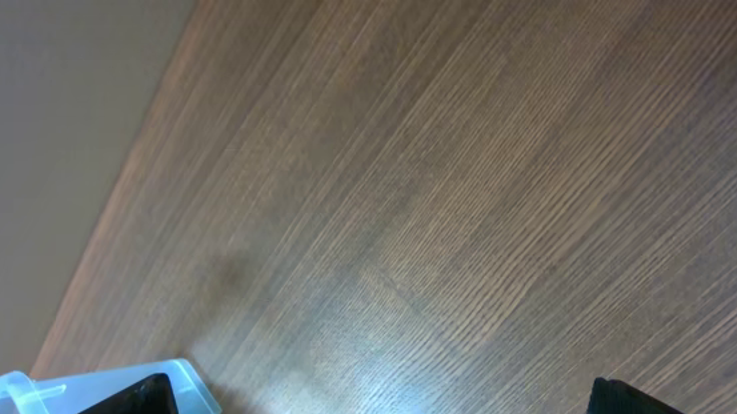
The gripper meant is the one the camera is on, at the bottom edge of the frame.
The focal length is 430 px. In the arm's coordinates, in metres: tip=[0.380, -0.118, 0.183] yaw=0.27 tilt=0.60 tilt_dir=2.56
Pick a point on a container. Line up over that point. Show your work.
Container: at (28, 405)
Going straight down, the gripper lands at: (524, 297)
Offset right in the picture: about -0.297 m
Offset up in the picture: about -0.075 m
Picture right, in the arm's axes = (cos(yaw), sin(yaw)) = (cos(0.27), sin(0.27)) = (0.964, 0.267)
Picture up, in the arm's axes = (-sin(yaw), cos(yaw)) = (-0.267, 0.964)
Move = offset right * picture right + offset up * picture up = -0.297 * (0.964, 0.267) + (-0.075) * (-0.267, 0.964) = (-0.266, -0.152) m
Goal = tip + move = (0.380, -0.118) + (-0.266, -0.152) = (0.114, -0.270) m
Length of the move = sqrt((-0.266)^2 + (-0.152)^2) = 0.306 m
Lined up before moving (within 0.02 m)? 0.306 >= 0.02, so no
